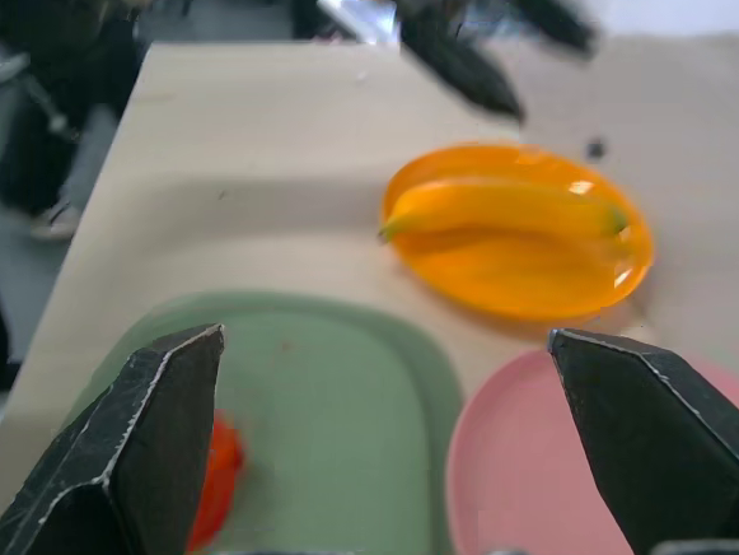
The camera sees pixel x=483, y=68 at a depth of 0.288 m.
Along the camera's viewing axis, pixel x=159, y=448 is 0.067 m out.
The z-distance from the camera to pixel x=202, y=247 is 0.363 m.
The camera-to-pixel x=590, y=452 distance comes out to 0.089 m.
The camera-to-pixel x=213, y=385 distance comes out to 0.091 m.
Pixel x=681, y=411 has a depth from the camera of 0.068 m.
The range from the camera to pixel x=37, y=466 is 0.058 m.
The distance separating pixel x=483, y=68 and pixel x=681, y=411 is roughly 0.261 m.
